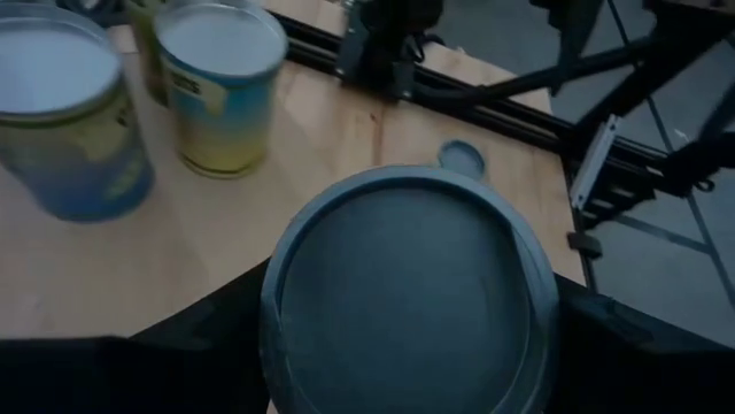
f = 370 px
range to the tall can at (223,41) (inches) = 7.9
the tall can at (223,41) lateral side = left
